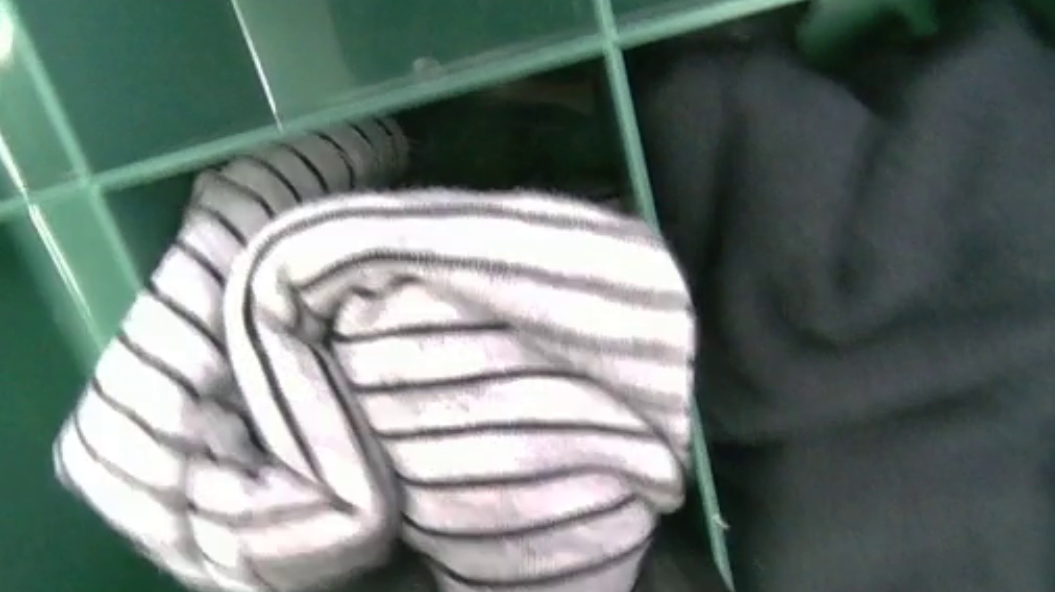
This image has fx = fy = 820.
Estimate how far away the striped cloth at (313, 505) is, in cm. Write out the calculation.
True span ≈ 7.0 cm
Edges: (63, 479), (646, 540)
Span in the image = √((646 - 63)² + (540 - 479)²) = 586 px
Distance from the camera = focal length × true span / span in the image = 820 × 7.0 / 586 = 9.8 cm
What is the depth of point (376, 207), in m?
0.088
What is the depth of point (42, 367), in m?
0.153
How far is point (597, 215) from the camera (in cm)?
9.0
